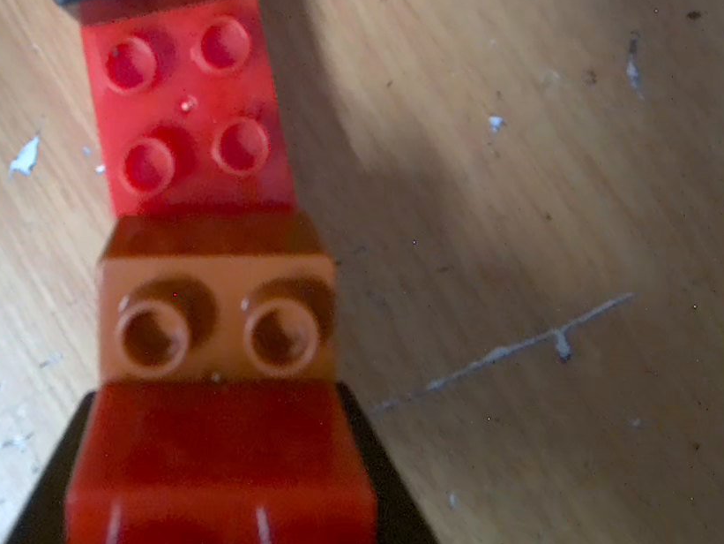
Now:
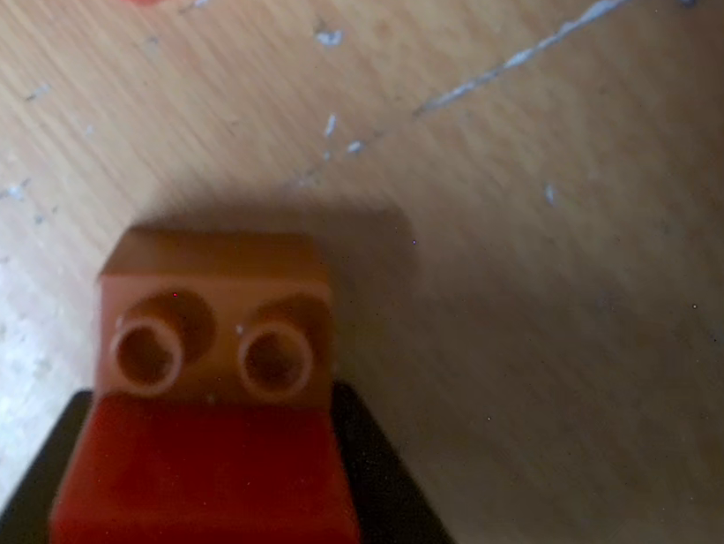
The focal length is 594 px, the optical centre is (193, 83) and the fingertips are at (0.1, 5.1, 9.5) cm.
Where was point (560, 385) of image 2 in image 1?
out of view
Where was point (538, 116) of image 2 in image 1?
[447, 434]
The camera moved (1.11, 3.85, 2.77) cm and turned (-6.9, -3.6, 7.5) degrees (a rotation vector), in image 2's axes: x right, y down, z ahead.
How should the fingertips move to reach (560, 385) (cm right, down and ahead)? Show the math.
In image 1: out of view, so can't triangulate
Depth by eye ≈ 9.7 cm
Right of the camera ≈ 6.0 cm
Down from the camera ≈ 4.6 cm
From the fingertips = (right, down, depth) − fingertips = (6.0, 4.6, 9.7) − (0.1, 5.1, 9.5) = (5.9, -0.5, 0.2) cm
Is that point where the fingertips would close? no
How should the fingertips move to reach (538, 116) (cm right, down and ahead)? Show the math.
In image 1: (447, 434)
Lens distortion: small, but non-square pixels can throw off triangulation
Depth by eye ≈ 9.5 cm
Right of the camera = (x − centre x) × depth ÷ focal length = (538 − 193) × 9.5 ÷ 594 = 5.5 cm
Down from the camera = (y − centre y) × depth ÷ focal length = (116 − 83) × 9.5 ÷ 594 = 0.5 cm
From the fingertips = (right, down, depth) − fingertips = (5.5, 0.5, 9.5) − (0.1, 5.1, 9.5) = (5.4, -4.6, 0.0) cm
Is that point where the fingertips would close? no
